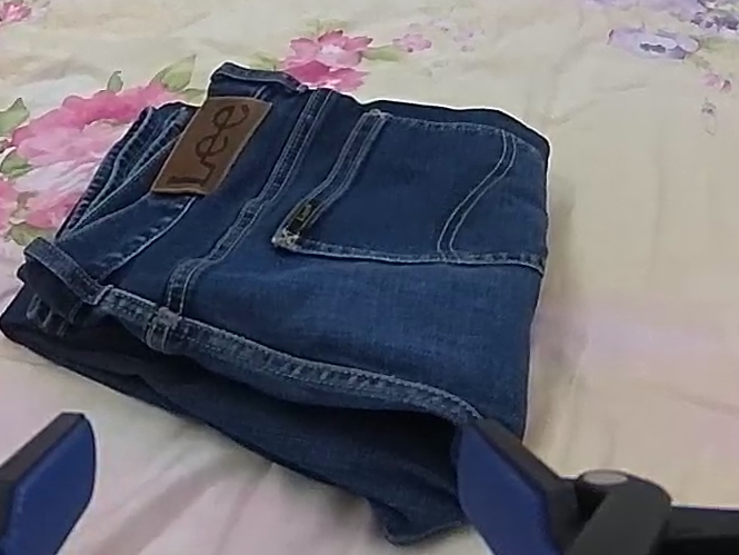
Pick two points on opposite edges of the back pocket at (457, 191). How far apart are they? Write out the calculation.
Physical size ~ 12.1 cm
Edges: (322, 181), (545, 198)
Size in the image = sqrt((545 - 322)**2 + (198 - 181)**2) = 224 px
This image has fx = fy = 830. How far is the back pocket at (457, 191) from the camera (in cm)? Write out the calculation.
Distance from the camera = focal length * physical size / size in the image = 830 * 12.1 / 224 = 44.8 cm
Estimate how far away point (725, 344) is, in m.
0.377
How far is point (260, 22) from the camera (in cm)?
75.3
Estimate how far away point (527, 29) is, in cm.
69.9
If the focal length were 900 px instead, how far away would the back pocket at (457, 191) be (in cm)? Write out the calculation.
Distance from the camera = focal length * physical size / size in the image = 900 * 12.1 / 224 = 48.6 cm
